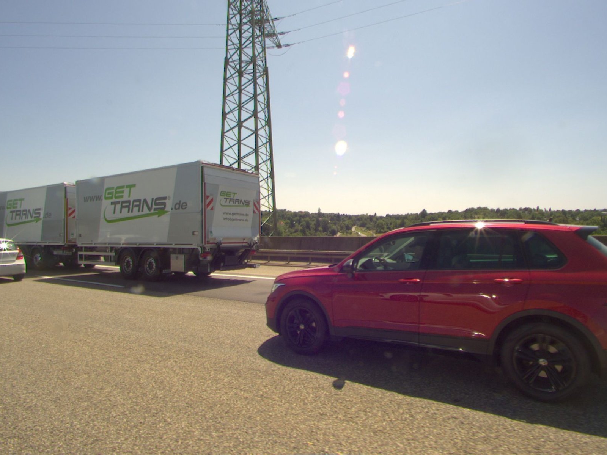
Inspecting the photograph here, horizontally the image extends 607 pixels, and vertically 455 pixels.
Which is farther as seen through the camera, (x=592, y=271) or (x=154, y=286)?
(x=154, y=286)

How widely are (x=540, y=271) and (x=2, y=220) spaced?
23838 mm

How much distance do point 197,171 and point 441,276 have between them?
8677 mm

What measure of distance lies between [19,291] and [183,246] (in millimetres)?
4410

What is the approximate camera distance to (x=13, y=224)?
18811mm

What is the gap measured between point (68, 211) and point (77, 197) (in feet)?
3.50

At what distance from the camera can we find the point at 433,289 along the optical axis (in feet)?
12.4

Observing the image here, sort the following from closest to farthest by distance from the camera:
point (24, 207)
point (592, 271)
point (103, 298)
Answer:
point (592, 271), point (103, 298), point (24, 207)

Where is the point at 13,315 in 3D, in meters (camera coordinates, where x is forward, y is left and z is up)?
(7.44, 5.54, -1.63)

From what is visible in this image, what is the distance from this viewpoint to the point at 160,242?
12322 millimetres

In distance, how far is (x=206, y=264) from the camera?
1153cm

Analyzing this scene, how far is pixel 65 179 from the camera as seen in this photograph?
15.8 metres

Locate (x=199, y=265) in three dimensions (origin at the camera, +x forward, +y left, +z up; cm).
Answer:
(1185, 325, -116)

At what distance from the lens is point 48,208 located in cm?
1679

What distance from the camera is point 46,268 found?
57.3ft

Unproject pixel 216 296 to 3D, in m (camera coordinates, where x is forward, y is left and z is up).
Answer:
(9.51, 2.19, -1.67)

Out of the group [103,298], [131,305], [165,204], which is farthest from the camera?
[165,204]

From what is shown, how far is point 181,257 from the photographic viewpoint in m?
12.0

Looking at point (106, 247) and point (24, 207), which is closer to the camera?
point (106, 247)

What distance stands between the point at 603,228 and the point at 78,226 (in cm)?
1686

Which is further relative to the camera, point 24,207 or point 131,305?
point 24,207

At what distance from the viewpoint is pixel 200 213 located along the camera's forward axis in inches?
439

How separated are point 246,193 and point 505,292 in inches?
401
